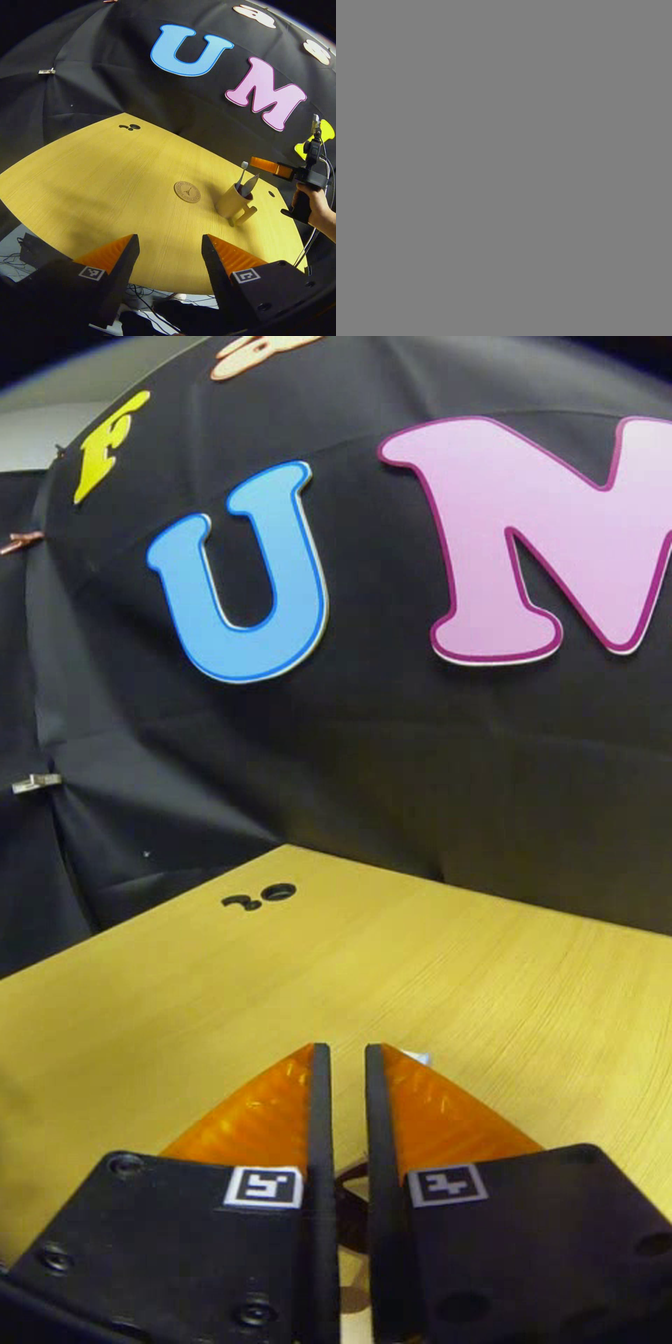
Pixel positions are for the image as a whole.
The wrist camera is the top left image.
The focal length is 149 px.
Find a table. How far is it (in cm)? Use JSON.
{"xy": [85, 187], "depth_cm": 29.5}
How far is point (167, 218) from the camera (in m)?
0.34
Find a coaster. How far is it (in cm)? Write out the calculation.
Position in the image: (187, 191)
Opposite edges: (174, 184), (199, 199)
Size in the image = sqrt((199 - 174)^2 + (199 - 184)^2) = 29 px
Actual size ≈ 9.2 cm
Depth = focal length * actual size / size in the image = 149 * 9.2 / 29 = 47.3 cm
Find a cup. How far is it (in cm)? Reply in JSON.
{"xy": [231, 203], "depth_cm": 40.0}
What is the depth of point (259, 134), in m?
0.65
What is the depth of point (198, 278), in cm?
23.0
